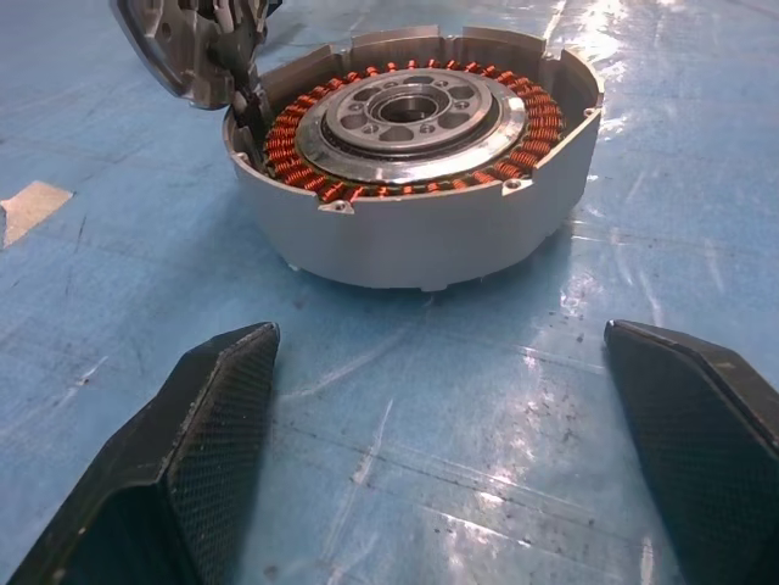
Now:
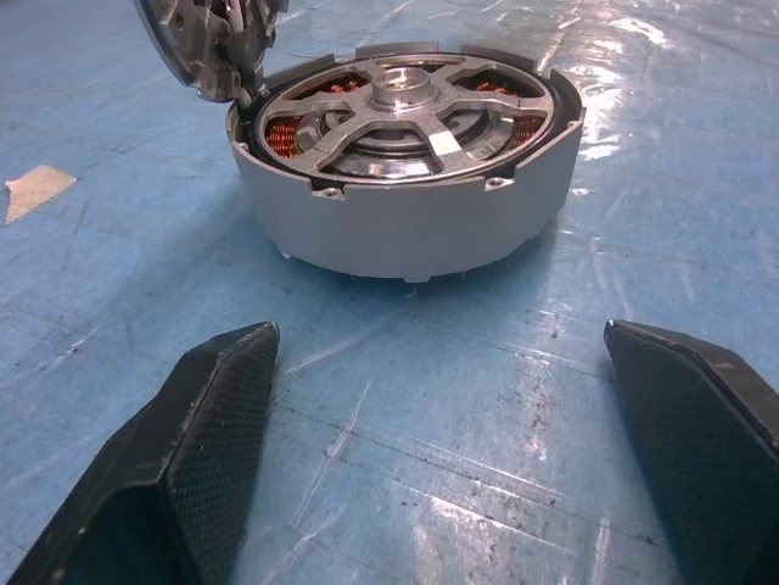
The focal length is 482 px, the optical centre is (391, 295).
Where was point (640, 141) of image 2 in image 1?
[655, 117]
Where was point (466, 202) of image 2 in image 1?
[483, 209]
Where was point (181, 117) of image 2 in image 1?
[174, 119]
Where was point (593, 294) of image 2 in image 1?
[617, 290]
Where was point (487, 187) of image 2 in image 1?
[504, 190]
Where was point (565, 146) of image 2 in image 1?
[583, 139]
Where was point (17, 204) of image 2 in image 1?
[14, 225]
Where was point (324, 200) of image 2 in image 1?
[332, 214]
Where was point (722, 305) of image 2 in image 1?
[755, 295]
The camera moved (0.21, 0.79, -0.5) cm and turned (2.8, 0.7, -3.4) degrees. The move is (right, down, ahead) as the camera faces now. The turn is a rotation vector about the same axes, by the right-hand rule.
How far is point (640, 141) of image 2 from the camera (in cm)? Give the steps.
Match in image 1: (655, 117)
Lens distortion: small
Corrected for the turn = (655, 117) rotated by (-2.8, -0.7, 3.4) degrees = (652, 160)
Shift in y = 160 - 141 = 19 px
Pixels from centre = 160 - 295 = -135 px
Depth = (focal length × move down - pixels from centre × move ahead) / shift = (482 × 0.79 - (-135) × (-0.5)) / 19 = (380.78 - 67.5) / 19 = 313.28 / 19 = 16.5 cm
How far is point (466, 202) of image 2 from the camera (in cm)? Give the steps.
Match in image 1: (483, 209)
Lens distortion: small
Corrected for the turn = (483, 209) rotated by (-2.8, -0.7, 3.4) degrees = (480, 239)
Shift in y = 239 - 202 = 37 px
Pixels from centre = 239 - 295 = -56 px
Depth = (focal length × move down - pixels from centre × move ahead) / shift = (482 × 0.79 - (-56) × (-0.5)) / 37 = (380.78 - 28) / 37 = 352.78 / 37 = 9.5 cm
